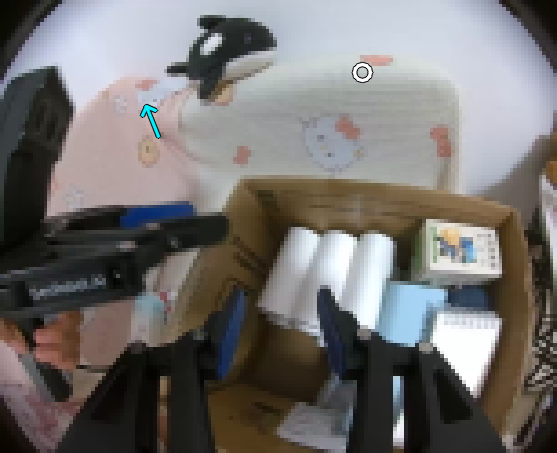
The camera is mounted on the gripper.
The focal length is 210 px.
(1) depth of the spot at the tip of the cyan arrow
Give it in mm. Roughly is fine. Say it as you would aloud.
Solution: three hundred ten millimetres
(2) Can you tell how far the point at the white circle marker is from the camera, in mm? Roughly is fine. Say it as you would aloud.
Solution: one hundred eighty-five millimetres
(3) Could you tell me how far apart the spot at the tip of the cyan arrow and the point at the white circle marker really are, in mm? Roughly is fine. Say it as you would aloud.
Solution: three hundred ninety-four millimetres
